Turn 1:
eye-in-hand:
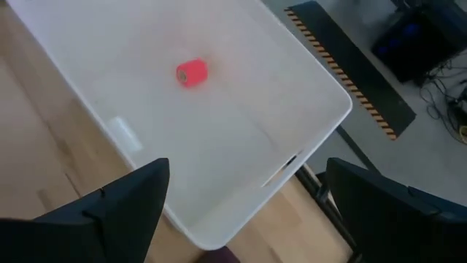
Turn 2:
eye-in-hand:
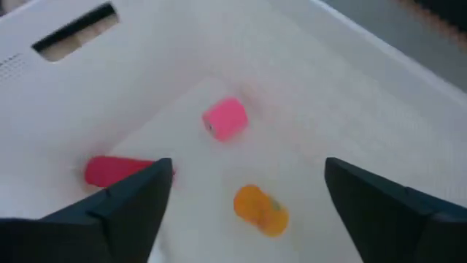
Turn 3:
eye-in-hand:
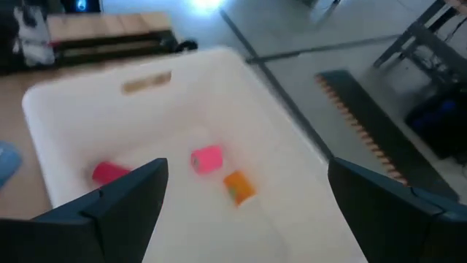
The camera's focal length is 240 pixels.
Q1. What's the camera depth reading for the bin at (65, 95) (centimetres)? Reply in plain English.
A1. Somewhere near 29.8 centimeters.

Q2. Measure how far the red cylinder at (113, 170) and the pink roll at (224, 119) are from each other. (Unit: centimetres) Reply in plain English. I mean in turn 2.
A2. About 17.3 centimeters.

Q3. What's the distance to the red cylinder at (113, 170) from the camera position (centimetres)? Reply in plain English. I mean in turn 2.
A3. I'd estimate 33.4 centimeters.

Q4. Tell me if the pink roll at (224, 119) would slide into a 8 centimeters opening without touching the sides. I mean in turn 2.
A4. Yes

